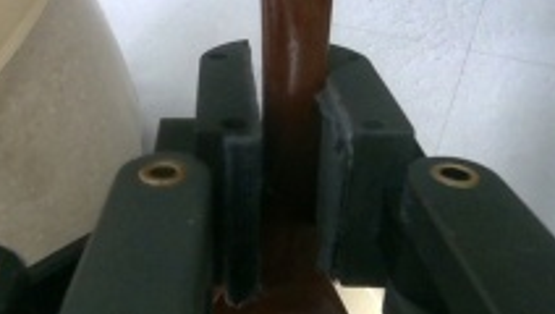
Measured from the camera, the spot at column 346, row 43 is 28.7 centimeters away.
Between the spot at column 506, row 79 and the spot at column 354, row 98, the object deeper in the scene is the spot at column 506, row 79.
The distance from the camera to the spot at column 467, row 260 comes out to 6.7 centimeters.
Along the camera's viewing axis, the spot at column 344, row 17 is 29.7 centimeters out.
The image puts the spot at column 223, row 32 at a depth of 30.4 centimeters.
